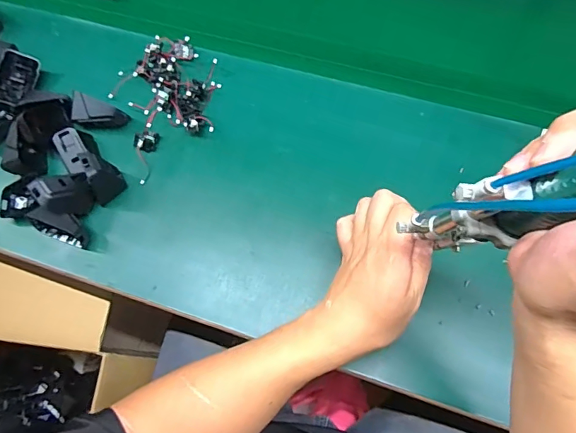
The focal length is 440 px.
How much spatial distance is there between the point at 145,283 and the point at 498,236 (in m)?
0.397

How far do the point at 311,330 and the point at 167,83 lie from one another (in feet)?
1.256

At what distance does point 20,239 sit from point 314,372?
1.320 ft

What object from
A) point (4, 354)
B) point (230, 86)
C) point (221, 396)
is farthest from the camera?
point (4, 354)

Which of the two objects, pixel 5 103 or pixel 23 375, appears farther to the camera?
pixel 23 375

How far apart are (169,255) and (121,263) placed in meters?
0.058

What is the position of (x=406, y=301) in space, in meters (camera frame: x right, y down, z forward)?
(0.097, 0.070, 0.363)

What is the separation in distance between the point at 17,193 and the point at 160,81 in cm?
22.7

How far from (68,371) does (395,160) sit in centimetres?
75.6

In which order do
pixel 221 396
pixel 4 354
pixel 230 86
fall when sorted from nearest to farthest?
pixel 221 396
pixel 230 86
pixel 4 354

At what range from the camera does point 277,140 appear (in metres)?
0.573

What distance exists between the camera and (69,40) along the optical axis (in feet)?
2.151

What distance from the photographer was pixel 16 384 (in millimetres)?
845

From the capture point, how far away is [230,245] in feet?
1.745

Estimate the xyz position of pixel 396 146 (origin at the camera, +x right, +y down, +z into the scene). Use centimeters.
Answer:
(13.6, -8.8, 54.8)

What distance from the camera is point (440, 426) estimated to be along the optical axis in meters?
0.582

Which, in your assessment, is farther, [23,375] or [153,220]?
[23,375]

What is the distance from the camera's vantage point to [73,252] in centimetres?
54.0

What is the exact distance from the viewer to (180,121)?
1.897 feet

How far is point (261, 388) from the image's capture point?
1.220 feet

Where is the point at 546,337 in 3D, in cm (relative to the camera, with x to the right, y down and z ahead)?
(13.2, 6.2, 22.4)

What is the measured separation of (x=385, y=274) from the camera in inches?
14.26

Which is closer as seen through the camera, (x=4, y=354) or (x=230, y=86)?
(x=230, y=86)
